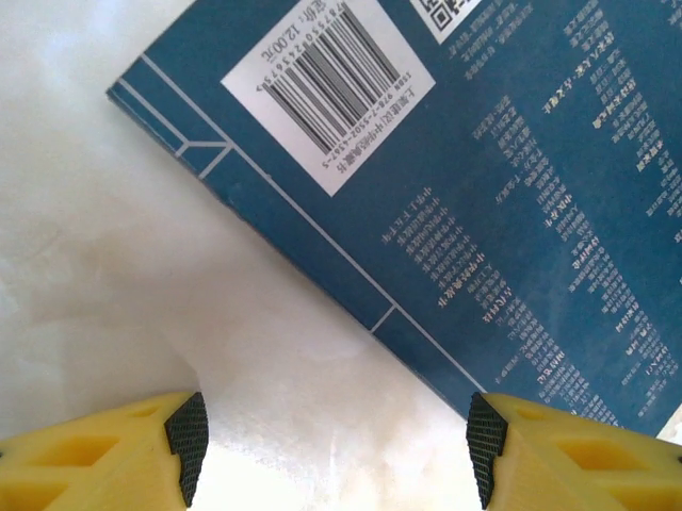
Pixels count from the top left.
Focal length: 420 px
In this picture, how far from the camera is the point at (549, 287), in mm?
112 millimetres
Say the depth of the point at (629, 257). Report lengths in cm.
12.0 centimetres
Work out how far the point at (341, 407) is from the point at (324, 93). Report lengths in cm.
7.4 centimetres
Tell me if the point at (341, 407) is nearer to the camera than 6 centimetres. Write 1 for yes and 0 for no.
0
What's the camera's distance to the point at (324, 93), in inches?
3.2 inches
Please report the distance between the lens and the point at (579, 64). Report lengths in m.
0.101 metres
